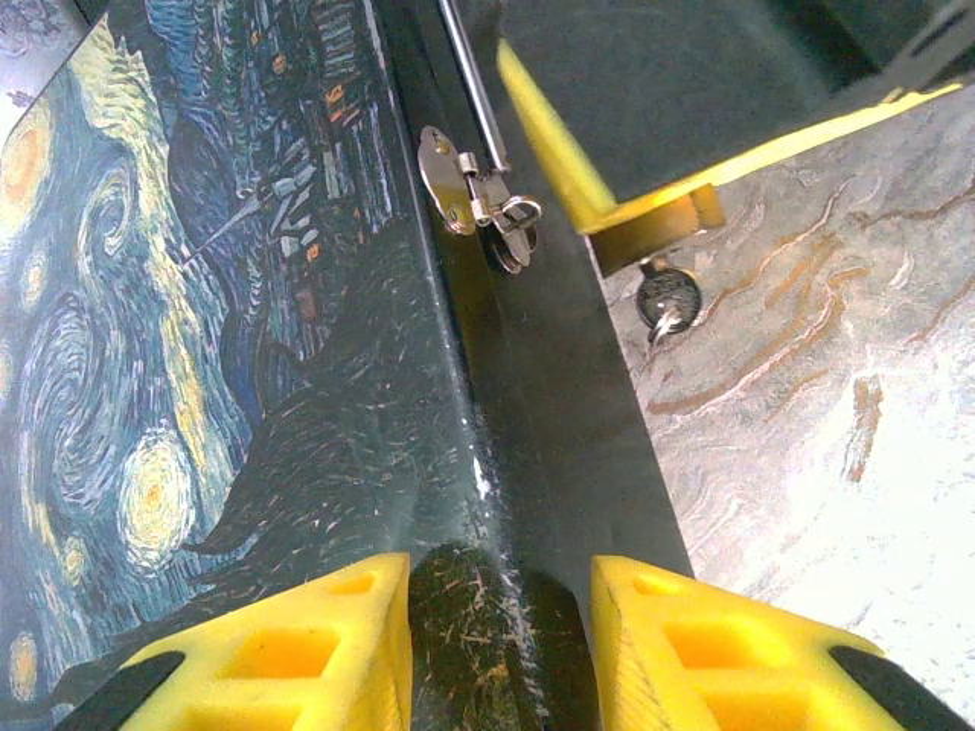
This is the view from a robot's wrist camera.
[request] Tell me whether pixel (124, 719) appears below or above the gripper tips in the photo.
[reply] below
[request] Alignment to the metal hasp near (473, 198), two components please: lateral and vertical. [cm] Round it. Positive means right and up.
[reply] (+0, +5)
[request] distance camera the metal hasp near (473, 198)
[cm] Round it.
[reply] 9
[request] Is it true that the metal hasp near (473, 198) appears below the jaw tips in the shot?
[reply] no
